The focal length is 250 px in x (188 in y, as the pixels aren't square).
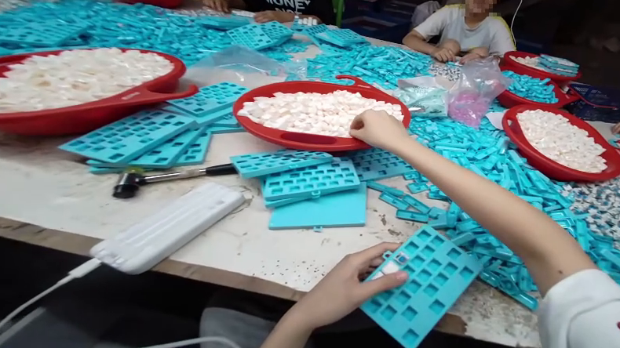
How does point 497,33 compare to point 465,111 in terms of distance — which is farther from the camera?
point 497,33

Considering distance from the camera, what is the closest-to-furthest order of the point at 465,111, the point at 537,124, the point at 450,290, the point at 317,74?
1. the point at 450,290
2. the point at 537,124
3. the point at 465,111
4. the point at 317,74

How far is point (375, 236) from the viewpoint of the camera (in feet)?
1.377

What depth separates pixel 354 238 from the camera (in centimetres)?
42.4

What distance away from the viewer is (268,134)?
1.531 feet

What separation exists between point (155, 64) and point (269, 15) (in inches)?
30.10

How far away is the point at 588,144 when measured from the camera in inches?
15.68

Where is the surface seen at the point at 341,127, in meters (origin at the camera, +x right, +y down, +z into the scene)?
(0.052, -0.117, 0.496)

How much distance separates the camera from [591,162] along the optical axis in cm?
37.5

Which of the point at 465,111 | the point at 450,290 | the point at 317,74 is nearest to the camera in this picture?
the point at 450,290

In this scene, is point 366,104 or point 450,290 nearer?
point 450,290

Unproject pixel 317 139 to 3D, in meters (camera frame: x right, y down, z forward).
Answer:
(0.009, -0.075, 0.444)

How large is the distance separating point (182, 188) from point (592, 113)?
1.144 meters

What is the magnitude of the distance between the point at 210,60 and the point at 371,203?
0.758 metres

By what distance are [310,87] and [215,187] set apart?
31.9 cm

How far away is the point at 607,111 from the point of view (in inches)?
20.52

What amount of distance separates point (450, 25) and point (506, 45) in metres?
0.303

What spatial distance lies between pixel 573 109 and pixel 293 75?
970mm

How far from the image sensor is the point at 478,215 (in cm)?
25.0

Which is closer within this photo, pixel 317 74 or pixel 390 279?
pixel 390 279

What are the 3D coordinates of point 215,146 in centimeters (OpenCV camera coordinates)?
(-17.1, -7.8, 60.3)

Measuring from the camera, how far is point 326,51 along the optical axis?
0.911 metres

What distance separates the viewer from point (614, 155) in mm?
364
